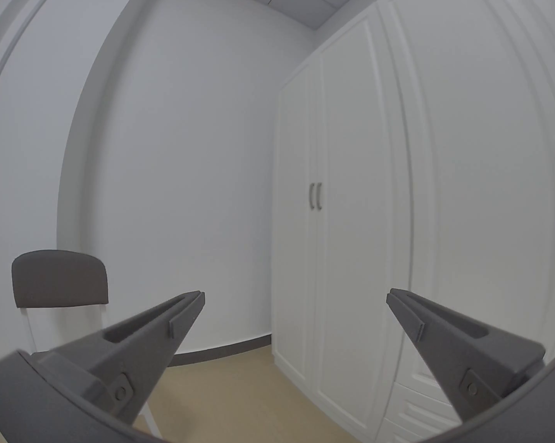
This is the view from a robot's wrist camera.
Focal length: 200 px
Q: In this photo, does the spot at (215,74) lie less than 200 cm from the point the shot was taken from? Reply YES or NO.
A: YES.
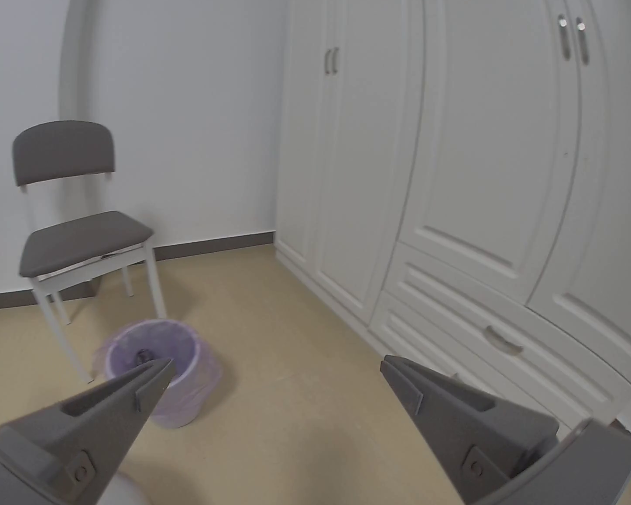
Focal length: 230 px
Q: In this photo, does the spot at (306,443) lie less than 100 cm from the point the shot was taken from? Reply YES or NO.
A: YES.
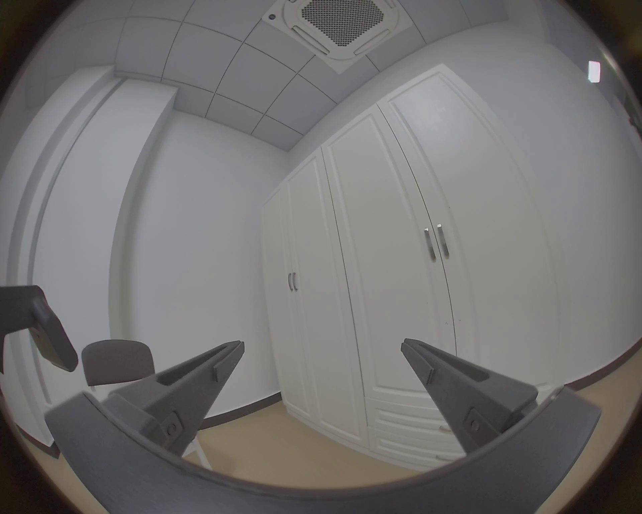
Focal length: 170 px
Q: In this photo, does the spot at (215,254) lie less than 60 cm from the point the shot was taken from? Reply YES or NO.
A: NO.
